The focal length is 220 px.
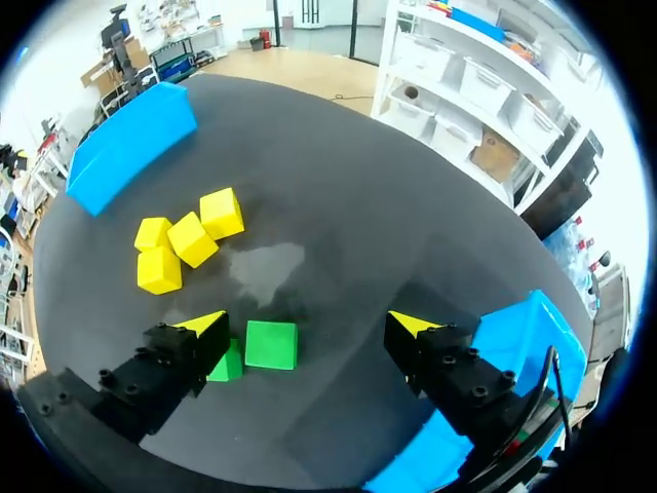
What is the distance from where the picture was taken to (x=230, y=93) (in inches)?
12.58

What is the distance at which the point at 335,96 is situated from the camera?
160.6 centimetres

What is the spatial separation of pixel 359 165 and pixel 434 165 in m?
0.098

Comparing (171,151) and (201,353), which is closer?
(201,353)

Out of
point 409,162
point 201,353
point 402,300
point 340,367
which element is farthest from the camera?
point 409,162

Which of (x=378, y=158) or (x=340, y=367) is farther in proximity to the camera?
(x=378, y=158)

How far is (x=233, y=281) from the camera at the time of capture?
6.41 inches

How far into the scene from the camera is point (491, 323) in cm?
12.2

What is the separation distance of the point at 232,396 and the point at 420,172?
282mm

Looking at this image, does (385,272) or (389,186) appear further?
(389,186)

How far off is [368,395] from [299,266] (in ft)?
0.373

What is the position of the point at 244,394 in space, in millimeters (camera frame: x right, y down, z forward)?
(-52, 113, 122)

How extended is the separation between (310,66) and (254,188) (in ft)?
9.074

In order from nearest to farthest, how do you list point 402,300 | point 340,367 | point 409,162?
point 340,367 < point 402,300 < point 409,162

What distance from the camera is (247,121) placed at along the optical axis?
26.5 centimetres

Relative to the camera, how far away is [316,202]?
0.647 ft

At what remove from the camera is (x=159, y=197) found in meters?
0.205

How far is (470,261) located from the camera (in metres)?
0.169

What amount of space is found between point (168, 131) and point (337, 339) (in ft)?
1.088

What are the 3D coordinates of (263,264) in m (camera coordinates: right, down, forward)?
(-0.042, 0.020, 0.170)

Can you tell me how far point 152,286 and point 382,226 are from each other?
20.5cm

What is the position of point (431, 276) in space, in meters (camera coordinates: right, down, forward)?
(0.098, 0.031, 0.164)

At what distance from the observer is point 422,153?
23.4 centimetres
